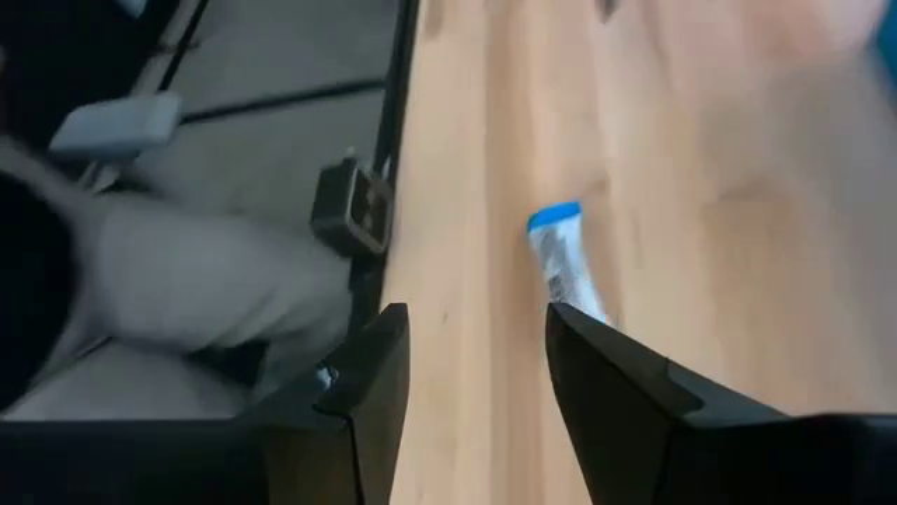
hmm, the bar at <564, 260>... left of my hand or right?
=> Right.
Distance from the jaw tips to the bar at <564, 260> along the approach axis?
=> 0.130 meters.
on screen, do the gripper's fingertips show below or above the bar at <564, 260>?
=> Below.
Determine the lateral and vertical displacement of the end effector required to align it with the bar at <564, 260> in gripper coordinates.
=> Right by 0.051 meters, down by 0.034 meters.
